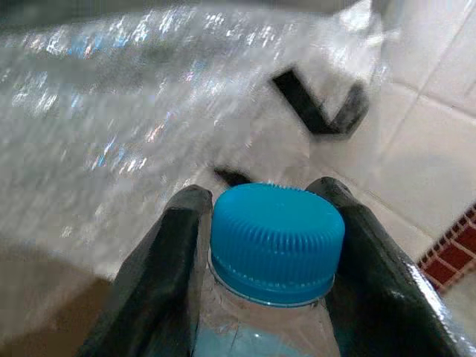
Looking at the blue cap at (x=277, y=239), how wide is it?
Best guess: 29 millimeters.
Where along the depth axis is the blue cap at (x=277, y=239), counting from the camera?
Roughly 61 millimeters from the viewpoint.
